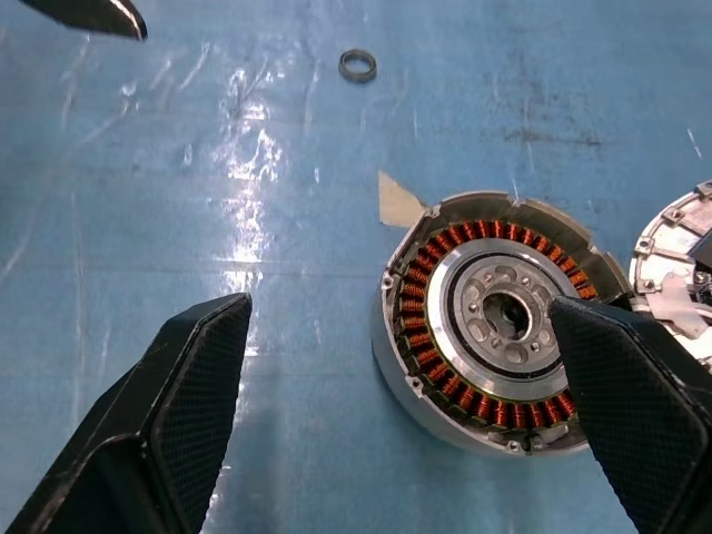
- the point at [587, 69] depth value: 10.0in
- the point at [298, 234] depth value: 7.1in
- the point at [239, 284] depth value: 6.6in
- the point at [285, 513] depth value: 5.4in
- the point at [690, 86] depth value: 10.3in
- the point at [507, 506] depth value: 5.8in
